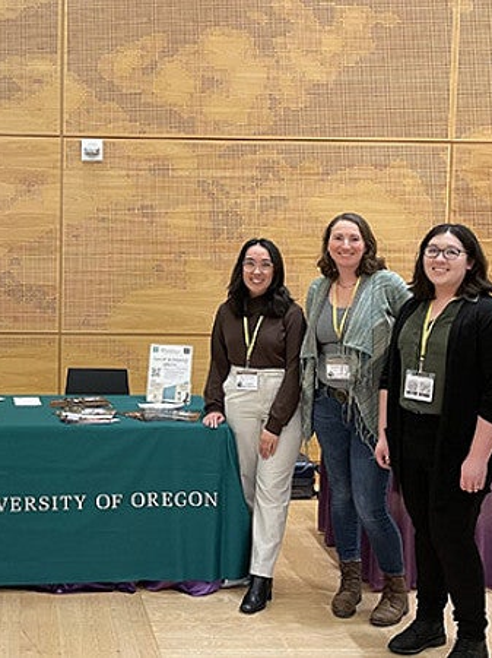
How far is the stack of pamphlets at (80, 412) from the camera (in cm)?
416.4
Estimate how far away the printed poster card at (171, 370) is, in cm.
424.2
